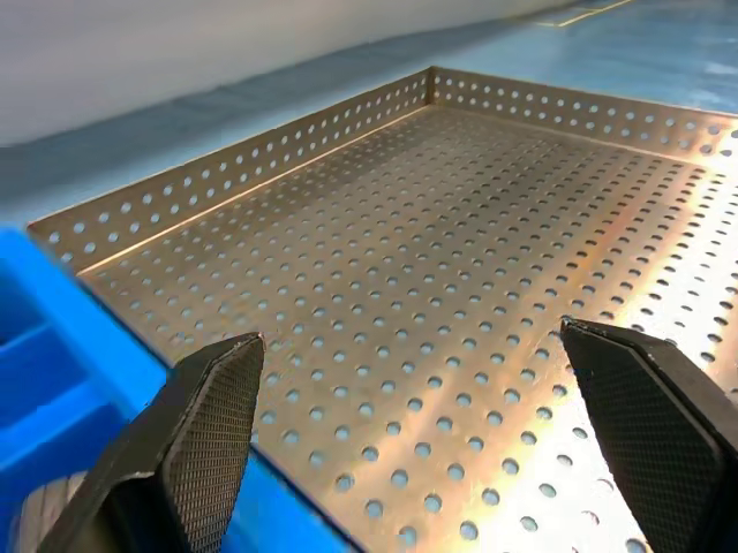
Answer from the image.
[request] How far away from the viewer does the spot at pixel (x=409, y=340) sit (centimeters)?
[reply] 24.9 cm
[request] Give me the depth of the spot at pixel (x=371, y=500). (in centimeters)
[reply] 18.1 cm
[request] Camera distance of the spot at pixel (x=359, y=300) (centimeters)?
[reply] 27.7 cm
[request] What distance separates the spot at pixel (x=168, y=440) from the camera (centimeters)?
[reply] 6.4 cm
